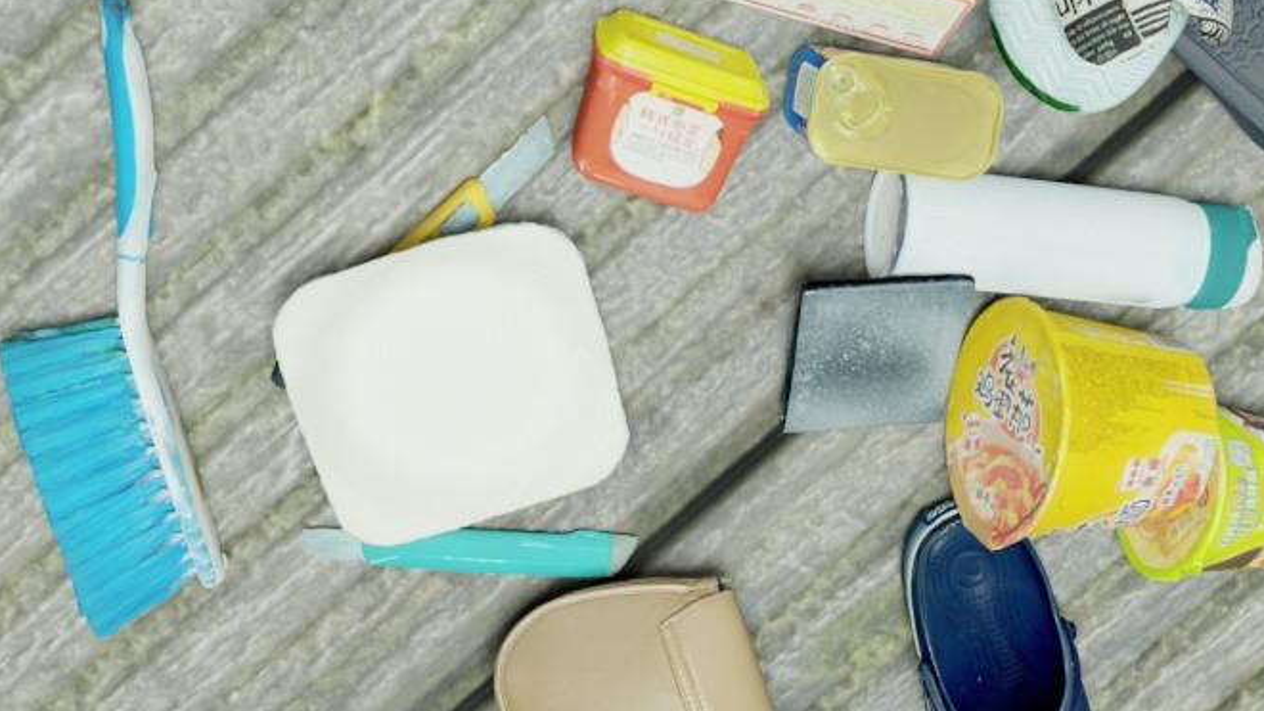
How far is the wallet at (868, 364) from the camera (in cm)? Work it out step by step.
Edge pixels: (790, 355), (957, 355)
Physical span parallel to the image plane ≈ 9.3 cm
Apparent span = 957 - 790 = 167 px
Focal length ≈ 1760 px
Depth = focal length · physical span / apparent span = 1760 · 9.3 / 167 = 98.0 cm
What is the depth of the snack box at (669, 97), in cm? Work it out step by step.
Edge pixels: (591, 53), (766, 114)
Physical span parallel to the image plane ≈ 9.5 cm
Apparent span = √((766 - 591)² + (114 - 53)²) = 185 px
Depth = focal length · physical span / apparent span = 1760 · 9.5 / 185 = 90.4 cm
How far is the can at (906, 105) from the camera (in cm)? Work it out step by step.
Edge pixels: (782, 98), (1001, 128)
Physical span parallel to the image plane ≈ 11.7 cm
Apparent span = √((1001 - 782)² + (128 - 98)²) = 221 px
Depth = focal length · physical span / apparent span = 1760 · 11.7 / 221 = 93.2 cm
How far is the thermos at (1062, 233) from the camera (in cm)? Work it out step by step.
Edge pixels: (865, 221), (1262, 261)
Physical span parallel to the image plane ≈ 22.4 cm
Apparent span = √((1262 - 865)² + (261 - 221)²) = 399 px
Depth = focal length · physical span / apparent span = 1760 · 22.4 / 399 = 98.8 cm
